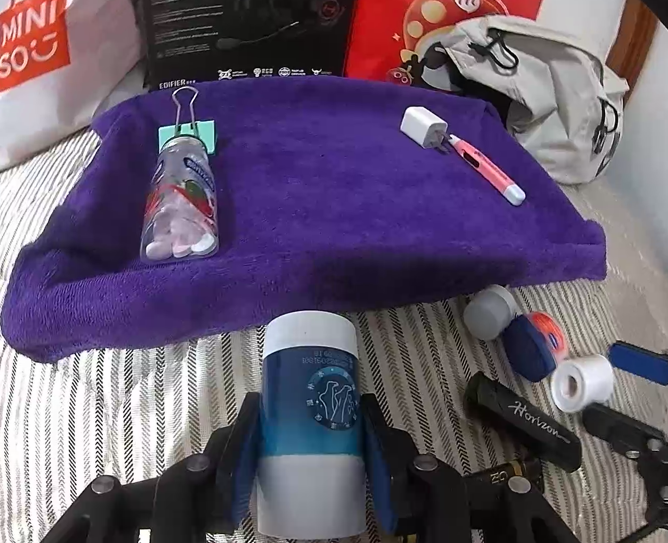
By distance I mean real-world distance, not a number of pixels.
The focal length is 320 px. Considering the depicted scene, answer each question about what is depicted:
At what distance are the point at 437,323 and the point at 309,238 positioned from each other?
7.9 cm

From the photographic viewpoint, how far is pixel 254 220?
0.561 ft

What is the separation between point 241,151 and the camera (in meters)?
0.209

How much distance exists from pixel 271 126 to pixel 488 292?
0.654 feet

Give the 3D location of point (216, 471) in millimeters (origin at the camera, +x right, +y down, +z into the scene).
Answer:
(-30, 51, 67)

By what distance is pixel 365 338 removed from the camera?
0.473 feet

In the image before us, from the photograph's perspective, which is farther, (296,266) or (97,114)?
(97,114)

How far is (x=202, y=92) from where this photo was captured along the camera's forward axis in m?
0.219

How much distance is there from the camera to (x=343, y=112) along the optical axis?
0.260m

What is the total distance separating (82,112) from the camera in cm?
21.1

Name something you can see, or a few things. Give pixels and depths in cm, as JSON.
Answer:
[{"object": "purple towel", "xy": [315, 209], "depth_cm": 18.2}, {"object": "blue-and-white canister", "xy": [310, 423], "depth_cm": 8.5}, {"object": "striped bed cover", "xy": [54, 429], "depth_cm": 9.0}]

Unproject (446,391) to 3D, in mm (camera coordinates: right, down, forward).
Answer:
(53, 53, 133)

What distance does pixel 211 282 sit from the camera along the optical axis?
0.109 m

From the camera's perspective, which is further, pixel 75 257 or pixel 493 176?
pixel 493 176

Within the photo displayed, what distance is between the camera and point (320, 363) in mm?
98

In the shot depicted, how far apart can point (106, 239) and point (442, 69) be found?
0.364 metres

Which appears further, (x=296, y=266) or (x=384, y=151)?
(x=384, y=151)

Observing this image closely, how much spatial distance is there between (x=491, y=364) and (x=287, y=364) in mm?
108
